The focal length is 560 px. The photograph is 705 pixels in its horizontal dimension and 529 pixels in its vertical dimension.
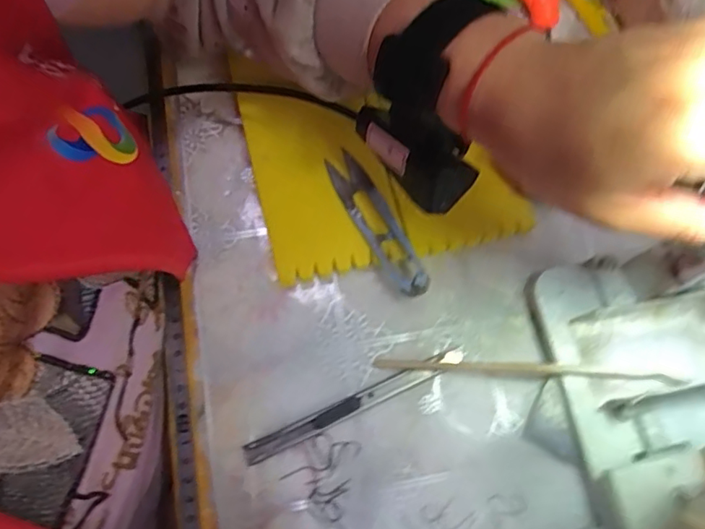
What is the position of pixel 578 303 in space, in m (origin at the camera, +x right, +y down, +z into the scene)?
(0.130, 0.023, 0.325)

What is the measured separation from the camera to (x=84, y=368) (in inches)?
10.28

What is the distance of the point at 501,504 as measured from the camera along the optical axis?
313 millimetres

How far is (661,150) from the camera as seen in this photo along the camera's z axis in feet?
0.591

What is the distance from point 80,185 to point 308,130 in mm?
150

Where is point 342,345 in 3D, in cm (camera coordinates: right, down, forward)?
(-0.6, 4.8, 33.3)

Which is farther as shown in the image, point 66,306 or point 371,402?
point 371,402

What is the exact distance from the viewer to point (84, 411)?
25.8 centimetres

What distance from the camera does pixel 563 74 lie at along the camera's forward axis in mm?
207

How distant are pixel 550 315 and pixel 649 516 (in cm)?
11.1

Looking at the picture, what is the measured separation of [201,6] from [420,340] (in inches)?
9.04

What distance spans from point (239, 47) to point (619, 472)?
0.314 metres

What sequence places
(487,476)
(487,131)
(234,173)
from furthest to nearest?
(234,173) → (487,476) → (487,131)

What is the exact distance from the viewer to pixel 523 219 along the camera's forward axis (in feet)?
1.139

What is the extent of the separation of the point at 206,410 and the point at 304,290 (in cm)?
8.9

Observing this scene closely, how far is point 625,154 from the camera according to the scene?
0.187 meters

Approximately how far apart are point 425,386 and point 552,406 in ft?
0.238

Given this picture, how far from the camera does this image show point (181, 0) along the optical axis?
0.319 m

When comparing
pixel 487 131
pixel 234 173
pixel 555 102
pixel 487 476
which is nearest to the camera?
pixel 555 102

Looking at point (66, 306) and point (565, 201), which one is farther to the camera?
point (66, 306)

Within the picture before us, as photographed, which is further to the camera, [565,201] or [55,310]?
[55,310]

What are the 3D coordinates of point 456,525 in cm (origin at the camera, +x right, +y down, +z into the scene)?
(5.7, 14.2, 30.8)

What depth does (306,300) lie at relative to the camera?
1.113 ft
